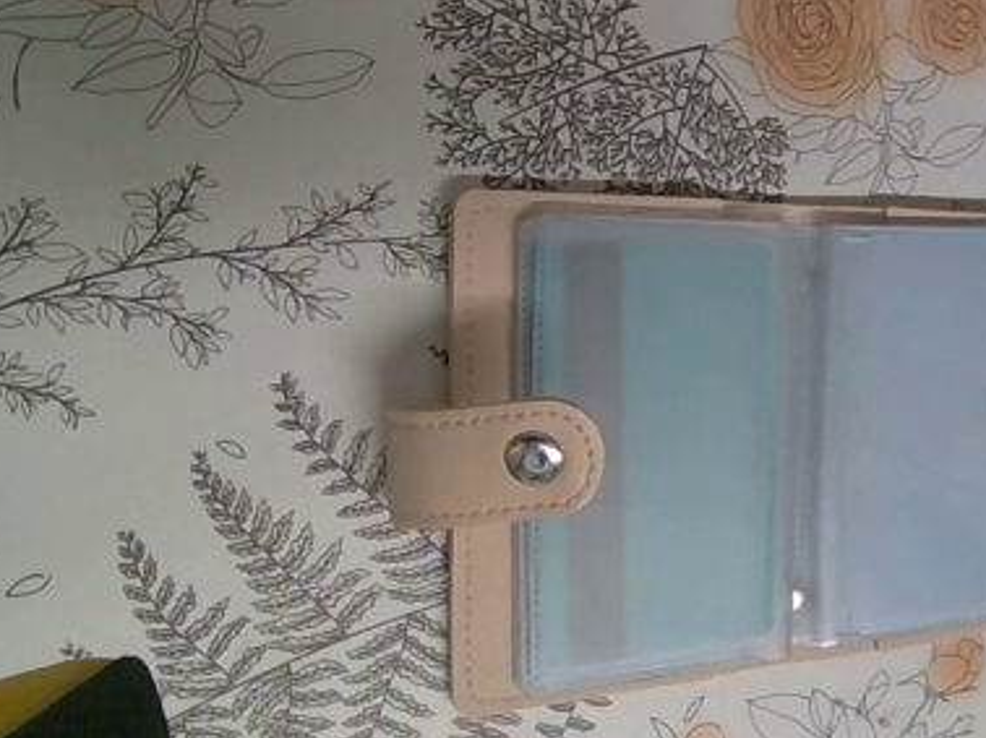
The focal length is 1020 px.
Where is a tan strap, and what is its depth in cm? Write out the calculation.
Position in the image: (449, 470)
Opposite edges: (388, 474), (604, 455)
Apparent size = √((604 - 388)² + (474 - 455)²) = 217 px
Actual size ≈ 3.9 cm
Distance = focal length × actual size / apparent size = 1020 × 3.9 / 217 = 18.3 cm
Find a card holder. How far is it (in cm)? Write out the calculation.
Position in the image: (791, 405)
Opposite edges: (721, 667), (733, 203)
Apparent size = √((733 - 721)² + (667 - 203)²) = 464 px
Actual size ≈ 10.0 cm
Distance = focal length × actual size / apparent size = 1020 × 10.0 / 464 = 22.0 cm
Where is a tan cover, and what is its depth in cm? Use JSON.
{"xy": [483, 222], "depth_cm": 19.6}
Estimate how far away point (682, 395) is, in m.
0.211
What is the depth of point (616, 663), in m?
0.209
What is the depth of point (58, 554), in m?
0.172
